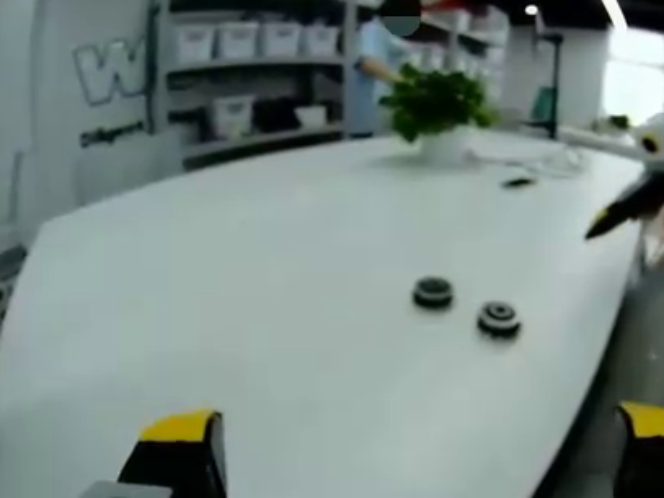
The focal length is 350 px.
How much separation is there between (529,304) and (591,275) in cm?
13.4

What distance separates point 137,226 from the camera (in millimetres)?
660

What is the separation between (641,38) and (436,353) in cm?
558.7

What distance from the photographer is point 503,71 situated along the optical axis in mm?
4000

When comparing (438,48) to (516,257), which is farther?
(438,48)

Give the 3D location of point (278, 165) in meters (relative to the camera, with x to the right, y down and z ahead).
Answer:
(-0.175, -0.257, 1.065)

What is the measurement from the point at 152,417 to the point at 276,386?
4.49 inches

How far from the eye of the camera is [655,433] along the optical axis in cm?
5.7

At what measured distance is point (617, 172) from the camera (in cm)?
96.9

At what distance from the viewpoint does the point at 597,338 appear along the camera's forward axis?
0.855 feet

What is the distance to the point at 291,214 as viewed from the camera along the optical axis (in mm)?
639

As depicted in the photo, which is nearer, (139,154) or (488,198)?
(488,198)

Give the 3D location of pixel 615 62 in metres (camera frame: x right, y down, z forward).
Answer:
(3.775, -2.730, 3.132)

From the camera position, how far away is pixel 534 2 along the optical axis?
3.65 meters

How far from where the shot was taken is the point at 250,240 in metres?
0.54

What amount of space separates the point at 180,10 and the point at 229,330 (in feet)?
8.74

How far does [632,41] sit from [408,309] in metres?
5.53

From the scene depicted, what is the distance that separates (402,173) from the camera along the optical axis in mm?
883

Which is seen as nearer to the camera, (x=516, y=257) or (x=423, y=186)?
(x=516, y=257)

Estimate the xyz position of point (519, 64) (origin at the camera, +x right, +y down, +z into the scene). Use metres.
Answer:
(2.650, -2.834, 4.130)

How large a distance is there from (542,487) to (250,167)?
1.10 m

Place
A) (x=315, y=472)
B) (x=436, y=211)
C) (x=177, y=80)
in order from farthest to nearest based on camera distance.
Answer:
(x=177, y=80) > (x=436, y=211) > (x=315, y=472)

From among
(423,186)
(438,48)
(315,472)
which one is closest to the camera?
(315,472)
